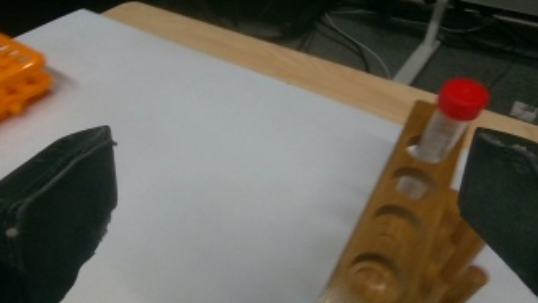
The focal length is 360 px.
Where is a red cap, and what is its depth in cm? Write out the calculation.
Position in the image: (463, 95)
Edges: (439, 99), (488, 99)
Size in the image = 488 − 439 = 49 px
Physical size ≈ 2.2 cm
Distance from the camera = focal length × physical size ÷ size in the image = 360 × 2.2 ÷ 49 = 16.2 cm
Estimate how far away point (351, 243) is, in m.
0.17
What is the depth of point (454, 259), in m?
0.21
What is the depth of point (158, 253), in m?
0.26
